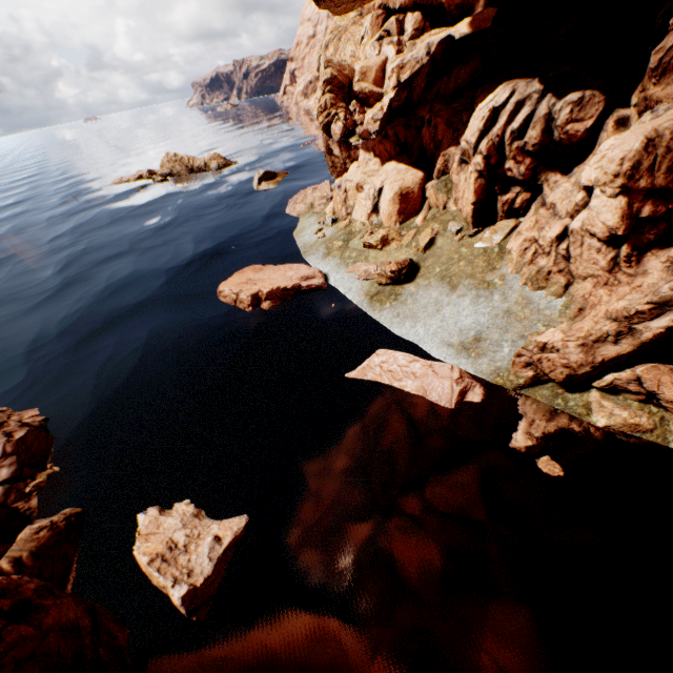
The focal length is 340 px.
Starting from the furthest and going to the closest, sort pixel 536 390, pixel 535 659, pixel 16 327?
1. pixel 16 327
2. pixel 536 390
3. pixel 535 659

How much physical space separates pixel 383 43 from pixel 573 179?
45.5 metres

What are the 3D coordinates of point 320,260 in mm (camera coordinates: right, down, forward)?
(-860, -4021, 17750)

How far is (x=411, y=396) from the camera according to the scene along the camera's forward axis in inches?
397

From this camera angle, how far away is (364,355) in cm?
1180

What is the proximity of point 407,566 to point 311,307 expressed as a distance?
10153 millimetres

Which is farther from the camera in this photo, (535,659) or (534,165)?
(534,165)

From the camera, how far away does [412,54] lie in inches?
1487

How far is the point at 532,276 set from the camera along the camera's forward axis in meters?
10.4

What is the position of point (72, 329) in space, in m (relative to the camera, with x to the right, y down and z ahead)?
(-12.92, -0.33, 16.44)

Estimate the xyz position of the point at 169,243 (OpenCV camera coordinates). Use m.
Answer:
(-11.76, -6.56, 23.73)

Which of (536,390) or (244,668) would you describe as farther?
(536,390)

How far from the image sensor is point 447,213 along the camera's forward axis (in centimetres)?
1426

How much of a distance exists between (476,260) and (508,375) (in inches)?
180

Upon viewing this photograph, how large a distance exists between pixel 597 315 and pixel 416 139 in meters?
12.9

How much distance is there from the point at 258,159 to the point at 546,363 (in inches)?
1713

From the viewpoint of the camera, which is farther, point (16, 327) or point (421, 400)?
point (16, 327)

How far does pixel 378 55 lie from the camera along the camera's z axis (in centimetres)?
4284

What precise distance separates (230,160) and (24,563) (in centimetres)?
4793

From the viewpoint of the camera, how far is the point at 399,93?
60.0 ft

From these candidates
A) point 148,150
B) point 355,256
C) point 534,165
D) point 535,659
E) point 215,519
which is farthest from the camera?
point 148,150

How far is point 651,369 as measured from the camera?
315 inches

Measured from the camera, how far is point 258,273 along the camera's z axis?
1716cm
